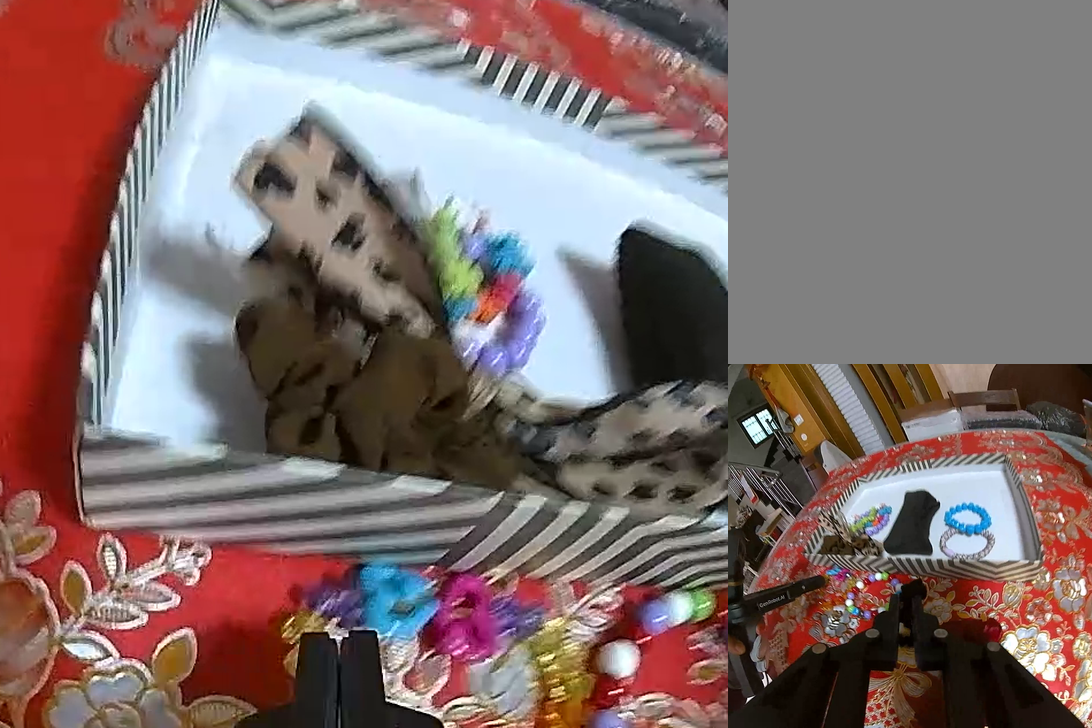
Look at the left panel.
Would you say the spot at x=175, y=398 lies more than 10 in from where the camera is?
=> No.
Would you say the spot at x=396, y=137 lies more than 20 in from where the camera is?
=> No.
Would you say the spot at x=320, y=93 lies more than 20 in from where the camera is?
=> No.
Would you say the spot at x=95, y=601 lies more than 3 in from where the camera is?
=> Yes.
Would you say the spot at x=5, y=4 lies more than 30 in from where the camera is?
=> No.
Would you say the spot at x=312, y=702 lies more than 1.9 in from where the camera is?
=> Yes.
